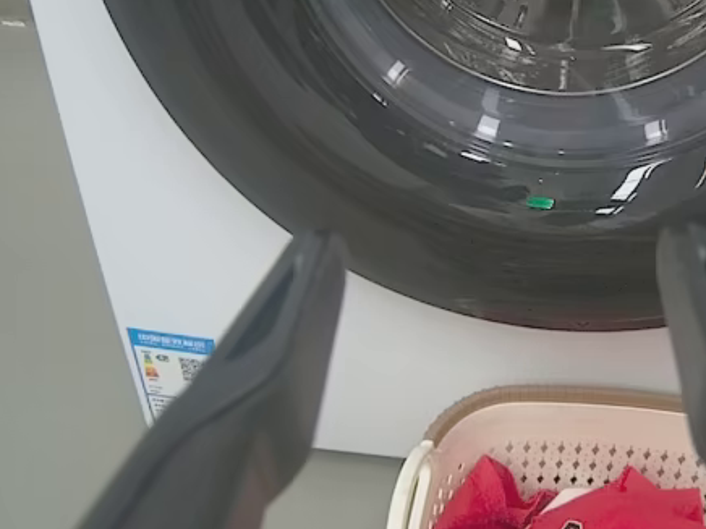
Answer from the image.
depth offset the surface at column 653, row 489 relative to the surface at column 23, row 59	-633 mm
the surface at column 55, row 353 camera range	769 mm
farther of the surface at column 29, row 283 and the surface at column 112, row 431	The surface at column 29, row 283
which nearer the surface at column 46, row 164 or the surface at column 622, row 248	The surface at column 622, row 248
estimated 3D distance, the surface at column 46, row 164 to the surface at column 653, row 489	765 mm
